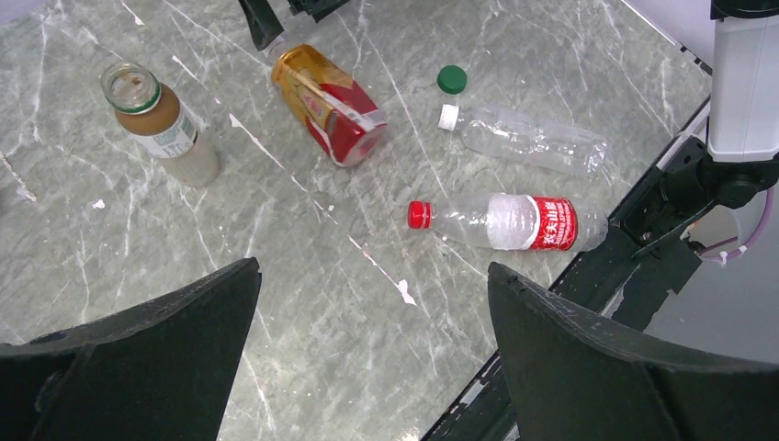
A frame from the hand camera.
How broad is the short bottle at (560,147) in inches? Tell me briefly. Somewhere near 2.2 in.
Measure the straight-line distance from the green cap at (453,78) to the short bottle at (560,147). [inches] Tell me briefly. That's roughly 6.8 in.
The short bottle at (560,147): how long in inches? Tell me briefly. Somewhere around 8.2 in.
